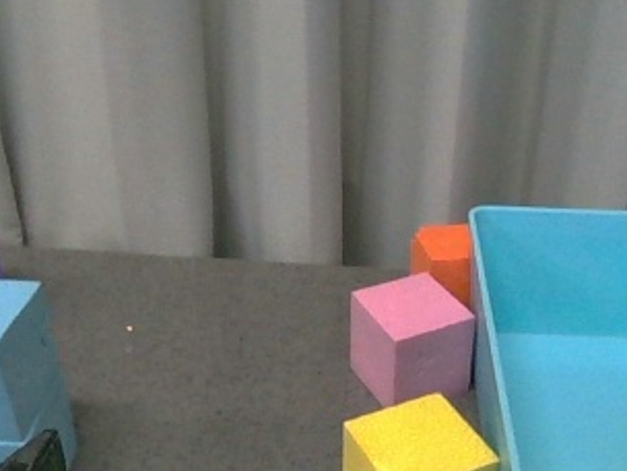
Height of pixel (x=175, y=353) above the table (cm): 0.0
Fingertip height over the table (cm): 28.1
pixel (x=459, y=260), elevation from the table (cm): 6.3
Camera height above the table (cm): 35.1
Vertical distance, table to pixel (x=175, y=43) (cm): 18.3
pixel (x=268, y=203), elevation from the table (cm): 4.5
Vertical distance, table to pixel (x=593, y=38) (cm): 18.3
